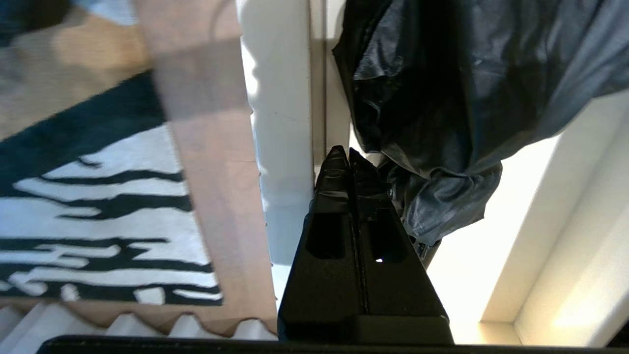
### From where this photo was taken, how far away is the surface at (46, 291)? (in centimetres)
around 82.8 cm

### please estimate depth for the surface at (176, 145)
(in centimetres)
around 57.2 cm

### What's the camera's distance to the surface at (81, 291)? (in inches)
around 32.1 in

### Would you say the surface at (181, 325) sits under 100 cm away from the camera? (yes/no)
yes

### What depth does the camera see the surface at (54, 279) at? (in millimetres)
around 796 mm

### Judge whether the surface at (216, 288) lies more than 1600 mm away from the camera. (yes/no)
no

